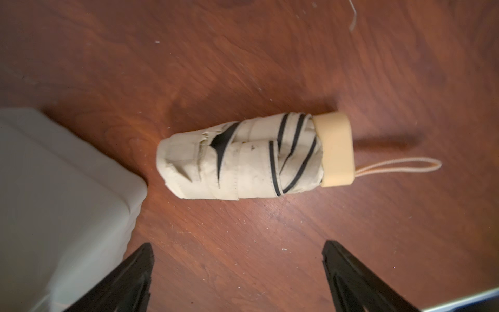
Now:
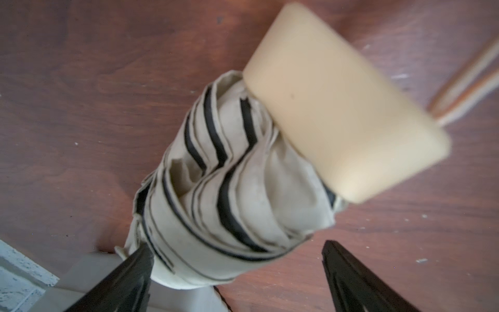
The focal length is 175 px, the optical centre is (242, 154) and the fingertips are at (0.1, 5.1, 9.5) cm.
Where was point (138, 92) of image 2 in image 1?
[234, 63]
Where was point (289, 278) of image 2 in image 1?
[205, 231]
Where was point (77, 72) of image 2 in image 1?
[212, 22]
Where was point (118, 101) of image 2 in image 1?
[218, 55]
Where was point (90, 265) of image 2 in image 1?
[37, 120]
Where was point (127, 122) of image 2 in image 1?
[210, 67]
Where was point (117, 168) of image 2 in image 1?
[169, 80]
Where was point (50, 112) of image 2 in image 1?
[165, 14]
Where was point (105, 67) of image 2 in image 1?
[231, 38]
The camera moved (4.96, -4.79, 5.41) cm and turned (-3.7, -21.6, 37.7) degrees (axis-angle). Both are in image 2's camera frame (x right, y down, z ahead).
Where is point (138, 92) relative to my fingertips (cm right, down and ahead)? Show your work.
Same point in image 1: (234, 63)
Lens distortion: small
Without the rotation = (234, 63) rotated by (3.7, 21.6, -37.7) degrees = (237, 53)
Parallax in x = 237 - 138 = 99 px
Pixels from centre = 237 - 242 = -5 px
Depth = (focal length * move right - pixels from centre * move ahead) / parallax = (175 * 4.96 - (-5) * 5.41) / 99 = (868 - (-27.05)) / 99 = 895.05 / 99 = 9.0 cm
Right of the camera ≈ -5.4 cm
Down from the camera ≈ -3.0 cm
Offset = (right, down, depth) - fingertips = (-5.4, -3.0, 9.0) - (0.1, 5.1, 9.5) = (-5.5, -8.1, -0.5) cm
Between the fingers? no
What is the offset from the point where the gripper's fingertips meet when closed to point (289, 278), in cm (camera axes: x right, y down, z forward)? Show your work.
Same point in image 1: (205, 231)
Lens distortion: small
Without the rotation = (205, 231) rotated by (3.7, 21.6, -37.7) degrees = (320, 207)
Parallax in y = 207 - 278 = -71 px
Pixels from centre = 207 - 154 = 53 px
Depth = (focal length * move down - pixels from centre * move ahead) / parallax = (175 * (-4.79) - 53 * 5.41) / (-71) = (-838.25 - 286.73) / (-71) = -1124.98 / (-71) = 15.8 cm
Right of the camera ≈ 4.3 cm
Down from the camera ≈ 10.5 cm
Offset = (right, down, depth) - fingertips = (4.3, 10.5, 15.8) - (0.1, 5.1, 9.5) = (4.2, 5.4, 6.3) cm
Between the fingers? no
